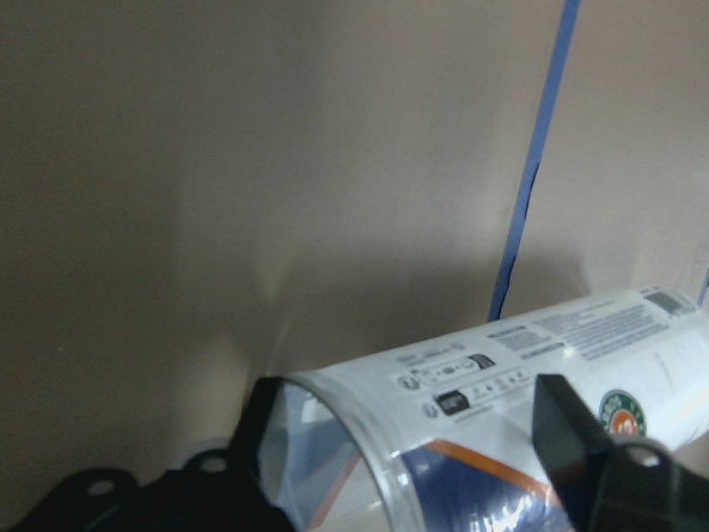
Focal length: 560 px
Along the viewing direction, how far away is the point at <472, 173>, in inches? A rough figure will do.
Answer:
8 inches or so.
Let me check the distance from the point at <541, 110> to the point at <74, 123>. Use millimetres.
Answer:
Somewhere around 174 millimetres.
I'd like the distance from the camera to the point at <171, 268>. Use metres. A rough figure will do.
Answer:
It's 0.15 metres away.
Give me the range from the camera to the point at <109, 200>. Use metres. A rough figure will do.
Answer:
0.14 metres.
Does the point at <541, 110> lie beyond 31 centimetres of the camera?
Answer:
no
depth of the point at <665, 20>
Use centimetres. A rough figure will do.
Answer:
Depth: 26 centimetres.
